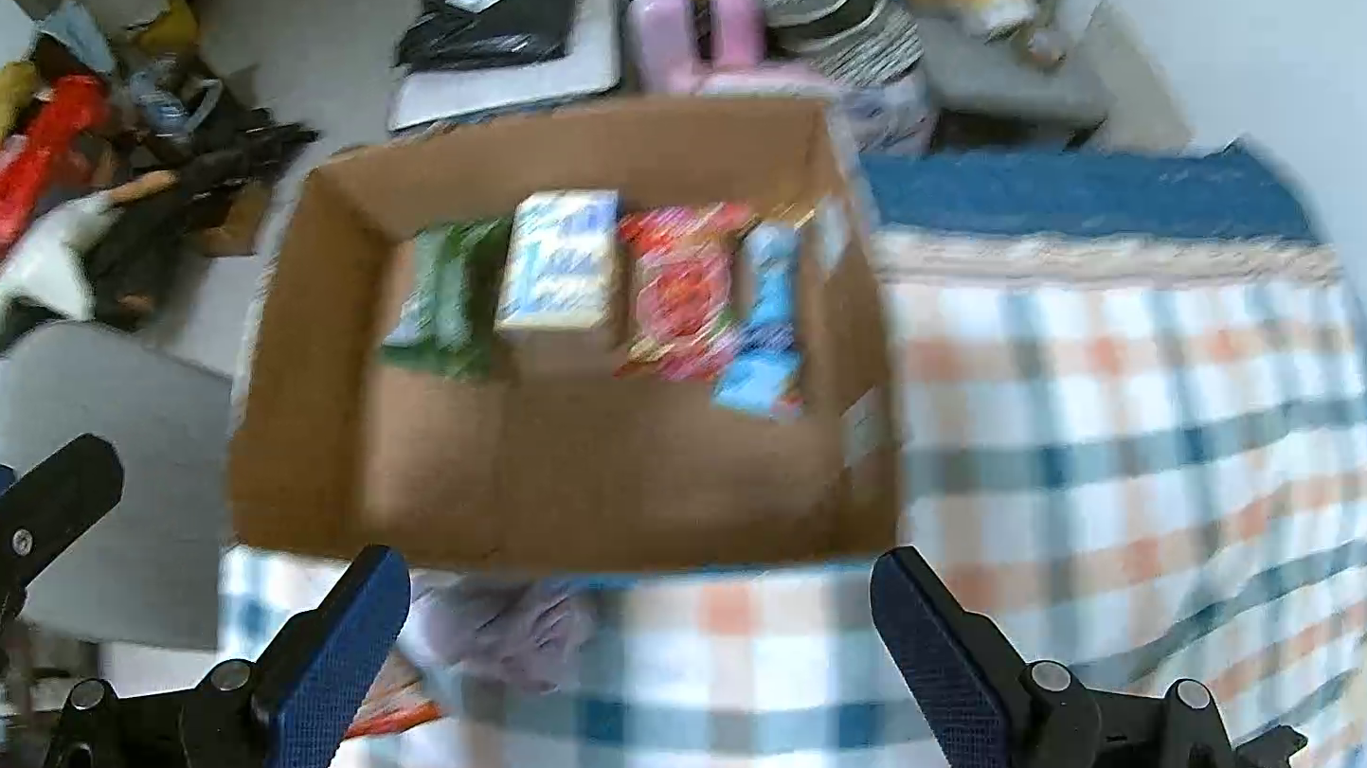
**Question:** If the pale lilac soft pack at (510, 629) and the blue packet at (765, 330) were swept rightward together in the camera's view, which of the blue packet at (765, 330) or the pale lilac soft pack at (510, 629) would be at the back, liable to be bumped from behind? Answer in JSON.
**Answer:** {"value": "the pale lilac soft pack"}

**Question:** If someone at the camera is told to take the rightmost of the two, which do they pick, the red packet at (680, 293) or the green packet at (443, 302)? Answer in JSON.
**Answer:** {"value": "the red packet"}

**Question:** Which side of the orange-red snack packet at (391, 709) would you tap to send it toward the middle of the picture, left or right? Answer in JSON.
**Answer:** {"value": "left"}

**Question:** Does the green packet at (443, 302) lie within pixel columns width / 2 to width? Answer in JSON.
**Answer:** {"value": "no"}

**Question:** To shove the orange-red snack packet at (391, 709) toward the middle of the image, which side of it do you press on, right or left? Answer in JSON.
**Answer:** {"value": "left"}

